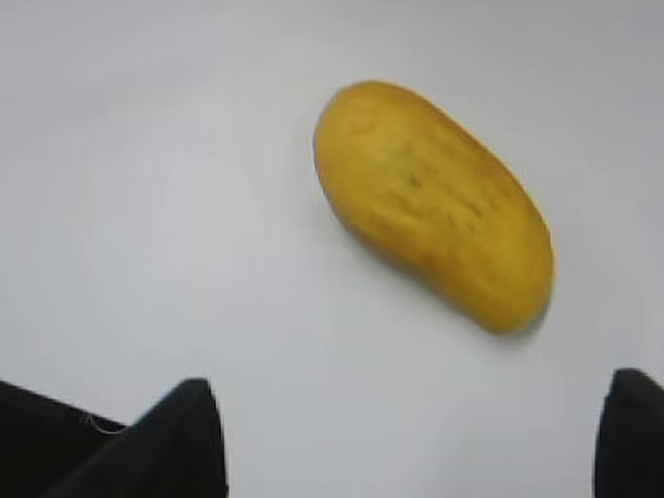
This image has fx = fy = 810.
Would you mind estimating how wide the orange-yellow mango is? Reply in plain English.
To fit around the orange-yellow mango, the fingers should spread 6 cm.
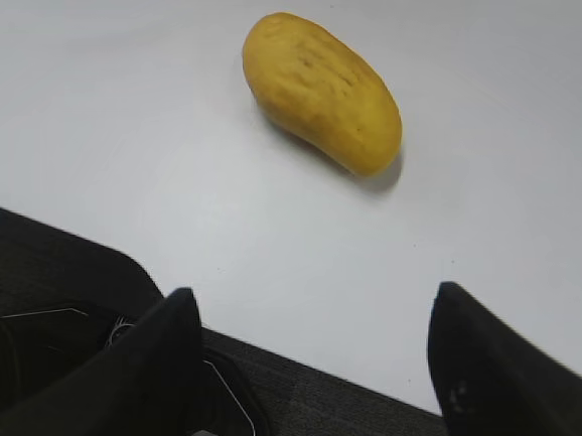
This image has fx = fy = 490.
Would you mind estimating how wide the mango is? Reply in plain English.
To fit around the mango, the fingers should spread 6 cm.
